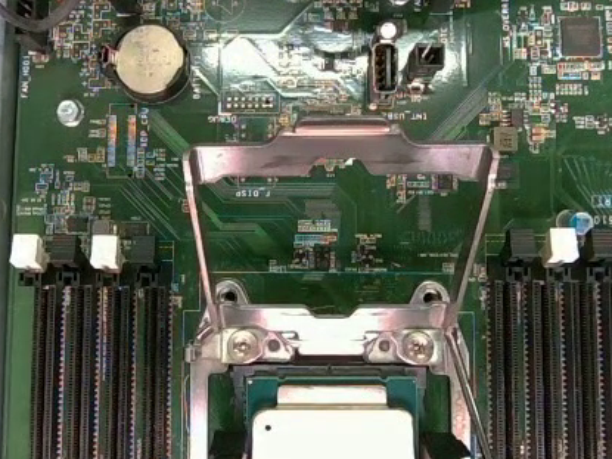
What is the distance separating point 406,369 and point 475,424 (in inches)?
0.92

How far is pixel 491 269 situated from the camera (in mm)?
162

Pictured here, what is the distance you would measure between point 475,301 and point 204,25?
0.109 m

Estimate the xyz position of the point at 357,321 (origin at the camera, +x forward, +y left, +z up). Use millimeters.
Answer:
(155, -13, -24)

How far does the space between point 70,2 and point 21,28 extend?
0.017m

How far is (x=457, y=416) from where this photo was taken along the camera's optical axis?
6.28 inches

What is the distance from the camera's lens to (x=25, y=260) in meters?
0.145

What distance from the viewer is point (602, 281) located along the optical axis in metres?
0.152

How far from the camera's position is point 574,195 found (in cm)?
16.4

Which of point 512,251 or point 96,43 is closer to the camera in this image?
point 512,251

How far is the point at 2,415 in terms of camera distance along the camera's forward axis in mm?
160

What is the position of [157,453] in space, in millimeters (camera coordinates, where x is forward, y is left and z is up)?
(159, 40, -61)

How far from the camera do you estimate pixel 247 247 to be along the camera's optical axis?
163 mm

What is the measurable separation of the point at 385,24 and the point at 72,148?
0.094m

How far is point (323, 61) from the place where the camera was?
0.544 ft

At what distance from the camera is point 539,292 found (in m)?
0.158

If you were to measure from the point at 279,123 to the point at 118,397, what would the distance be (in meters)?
0.088

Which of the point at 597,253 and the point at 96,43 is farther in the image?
the point at 96,43

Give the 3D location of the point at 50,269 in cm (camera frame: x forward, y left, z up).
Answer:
(15.4, 6.8, -1.1)

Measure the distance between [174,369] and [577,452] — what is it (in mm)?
110
